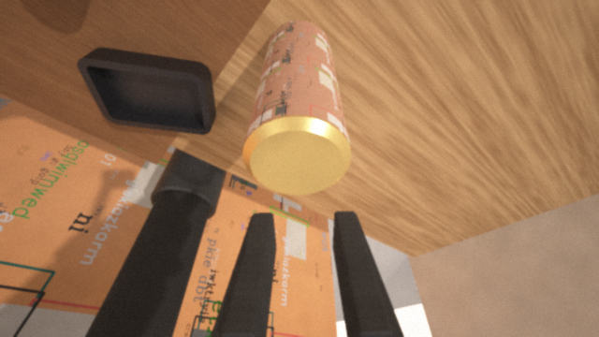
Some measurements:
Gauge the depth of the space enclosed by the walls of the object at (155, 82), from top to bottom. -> 1.6 centimetres
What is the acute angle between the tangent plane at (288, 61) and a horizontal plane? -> 90 degrees
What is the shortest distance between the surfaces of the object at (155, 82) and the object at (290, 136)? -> 5.6 centimetres
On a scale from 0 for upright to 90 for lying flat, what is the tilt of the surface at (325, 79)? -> 0 degrees
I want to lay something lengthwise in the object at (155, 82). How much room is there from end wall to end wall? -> 8.7 centimetres
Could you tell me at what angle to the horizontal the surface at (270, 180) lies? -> 0 degrees
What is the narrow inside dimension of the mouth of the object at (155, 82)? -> 5.3 centimetres
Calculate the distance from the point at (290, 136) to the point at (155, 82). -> 18.7 centimetres
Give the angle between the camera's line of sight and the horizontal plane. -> 43 degrees
